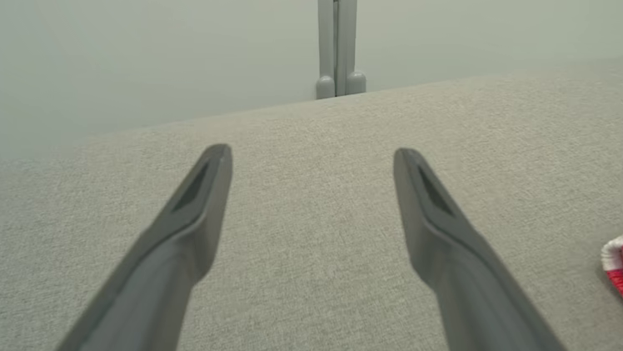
### Would the spot at (196,69) be more than 410 mm from the camera in this shot? (yes/no)
yes

### I'd like the distance from the camera to the spot at (246,174). Reply in plain English.
It's about 331 mm away.

### If I'm looking through this camera, how far away is the spot at (361,285)? Reply in plain English.
Close to 243 mm.

### How far from the camera would you say the spot at (340,2) is? Reply in plain English.
Looks like 758 mm.

### Based on this photo, what's the distance between the spot at (196,69) and the spot at (361,285)? Reply in plain English.
Somewhere around 625 mm.

### Is the spot at (108,77) more than 2000 mm from where the picture was taken? (yes/no)
no

### From the camera, how far is the spot at (523,47)? Reply in plain English.
Close to 909 mm.

### For this image, determine the depth of the spot at (167,141). Reply in plain English.
I'd say 390 mm.

